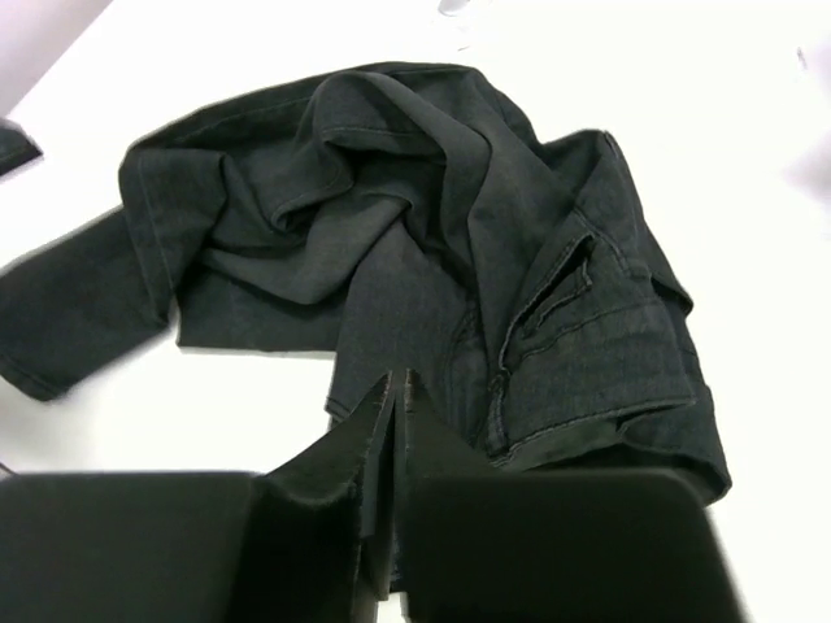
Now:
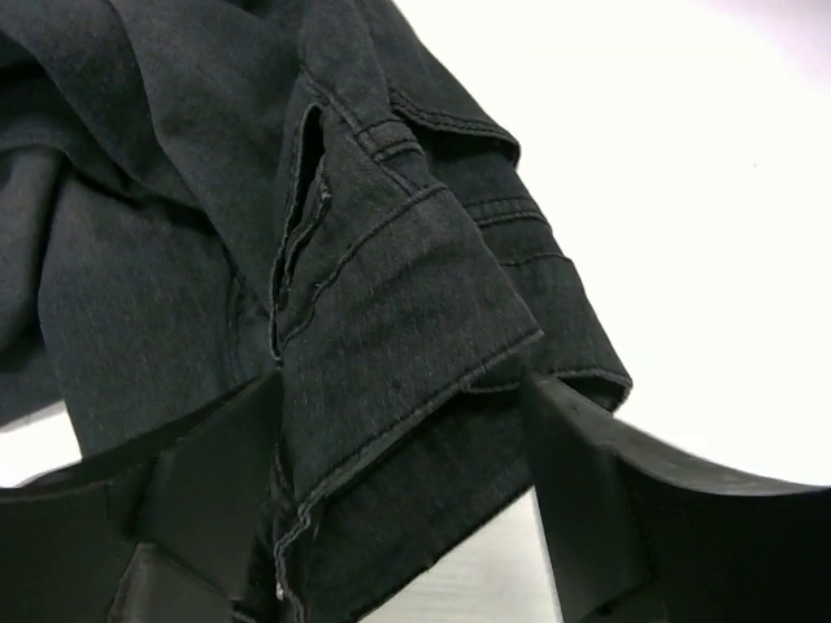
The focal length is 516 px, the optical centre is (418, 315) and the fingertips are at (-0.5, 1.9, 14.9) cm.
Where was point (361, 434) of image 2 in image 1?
[571, 414]
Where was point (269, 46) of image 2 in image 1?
[553, 190]
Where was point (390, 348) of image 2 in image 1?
[602, 375]
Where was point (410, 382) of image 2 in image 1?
[611, 396]
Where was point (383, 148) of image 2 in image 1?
[632, 270]
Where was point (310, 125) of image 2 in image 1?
[581, 244]
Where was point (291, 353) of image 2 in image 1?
[529, 362]
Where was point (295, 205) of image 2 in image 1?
[549, 284]
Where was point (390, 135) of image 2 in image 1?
[638, 265]
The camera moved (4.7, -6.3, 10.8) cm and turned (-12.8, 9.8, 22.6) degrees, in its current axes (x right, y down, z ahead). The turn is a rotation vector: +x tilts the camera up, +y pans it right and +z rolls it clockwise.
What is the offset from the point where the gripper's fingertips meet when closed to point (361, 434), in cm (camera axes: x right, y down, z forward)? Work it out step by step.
Match in image 1: (571, 414)
Lens distortion: small
Corrected for the turn = (571, 414) rotated by (12.8, -9.8, -22.6) degrees = (483, 252)
Disparity in y = 252 − 434 = -182 px
Pixels from centre = 252 − 315 = -63 px
Depth = (focal length × move down − pixels from centre × move ahead) ÷ disparity = (516 × (-6.3) − (-63) × 10.8) ÷ (-182) = (-3250.8 − (-680.4)) ÷ (-182) = -2570.4 ÷ (-182) = 14.1 cm
Right of the camera = (x − centre x) × depth ÷ focal length = (361 − 418) × 14.1 ÷ 516 = -1.6 cm
Down from the camera = (y − centre y) × depth ÷ focal length = (434 − 315) × 14.1 ÷ 516 = 3.3 cm
From the fingertips = (right, down, depth) − fingertips = (-1.6, 3.3, 14.1) − (-0.5, 1.9, 14.9) = (-1.1, 1.4, -0.8) cm
Between the fingers? yes
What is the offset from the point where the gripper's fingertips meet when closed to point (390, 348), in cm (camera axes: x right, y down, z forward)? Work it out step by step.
Match in image 1: (602, 375)
Lens distortion: small
Corrected for the turn = (602, 375) rotated by (12.8, -9.8, -22.6) degrees = (497, 206)
Disparity in y = 206 − 348 = -142 px
Pixels from centre = 206 − 315 = -109 px
Depth = (focal length × move down − pixels from centre × move ahead) ÷ disparity = (516 × (-6.3) − (-109) × 10.8) ÷ (-142) = (-3250.8 − (-1177.2)) ÷ (-142) = -2073.6 ÷ (-142) = 14.6 cm
Right of the camera = (x − centre x) × depth ÷ focal length = (390 − 418) × 14.6 ÷ 516 = -0.8 cm
Down from the camera = (y − centre y) × depth ÷ focal length = (348 − 315) × 14.6 ÷ 516 = 0.9 cm
From the fingertips = (right, down, depth) − fingertips = (-0.8, 0.9, 14.6) − (-0.5, 1.9, 14.9) = (-0.3, -1.0, -0.3) cm
Between the fingers? maybe
